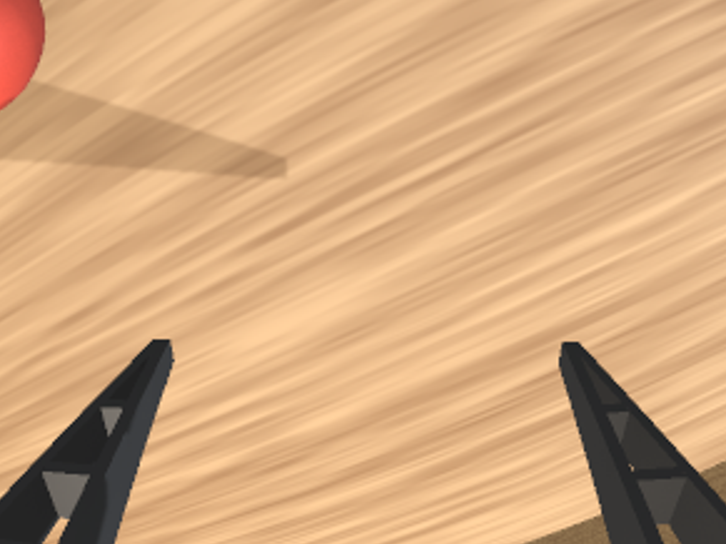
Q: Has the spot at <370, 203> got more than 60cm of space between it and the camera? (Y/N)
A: N
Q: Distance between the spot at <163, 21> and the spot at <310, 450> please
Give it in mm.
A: 200mm
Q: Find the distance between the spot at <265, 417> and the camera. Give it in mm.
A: 315mm
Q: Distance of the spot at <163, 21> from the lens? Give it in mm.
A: 222mm
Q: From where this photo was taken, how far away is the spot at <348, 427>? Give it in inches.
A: 12.5in
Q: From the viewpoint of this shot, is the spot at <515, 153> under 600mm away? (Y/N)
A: Y
